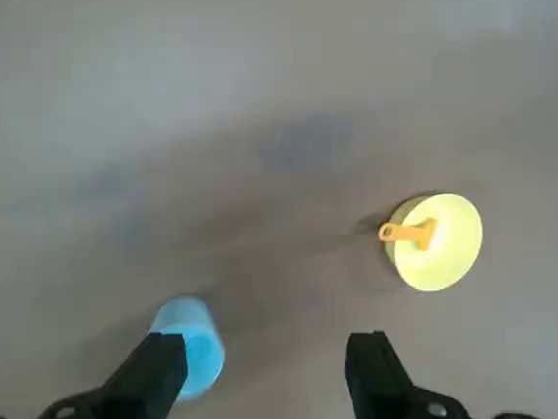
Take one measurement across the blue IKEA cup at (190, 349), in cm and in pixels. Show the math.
True size ≈ 10.0 cm
Endpoints: (171, 300), (206, 389)
Size in the image = √((206 − 171)² + (389 − 300)²) = 96 px
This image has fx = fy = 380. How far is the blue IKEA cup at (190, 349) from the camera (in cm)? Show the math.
Depth = focal length × true size ÷ size in the image = 380 × 10.0 ÷ 96 = 39.6 cm
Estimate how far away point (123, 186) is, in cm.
36.7
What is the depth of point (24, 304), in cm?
37.0
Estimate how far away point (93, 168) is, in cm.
35.6
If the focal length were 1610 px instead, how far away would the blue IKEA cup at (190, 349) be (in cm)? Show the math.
Depth = focal length × true size ÷ size in the image = 1610 × 10.0 ÷ 96 = 167.7 cm
